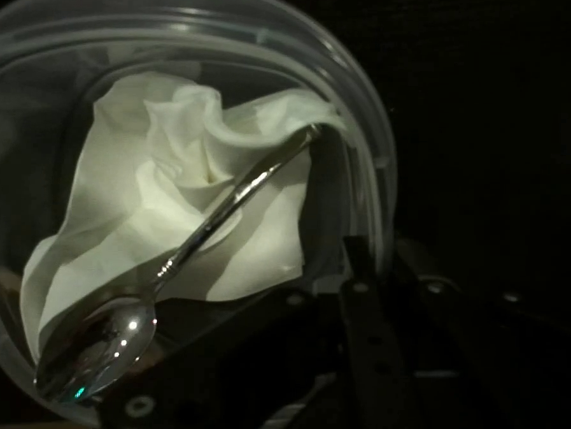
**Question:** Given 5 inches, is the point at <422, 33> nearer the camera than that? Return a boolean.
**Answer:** false

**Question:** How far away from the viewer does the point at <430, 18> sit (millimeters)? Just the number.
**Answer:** 266

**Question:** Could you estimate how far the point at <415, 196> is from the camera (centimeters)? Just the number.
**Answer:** 31.9

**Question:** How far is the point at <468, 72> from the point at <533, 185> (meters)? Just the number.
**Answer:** 0.092

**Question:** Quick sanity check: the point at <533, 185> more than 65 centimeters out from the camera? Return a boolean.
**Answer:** false

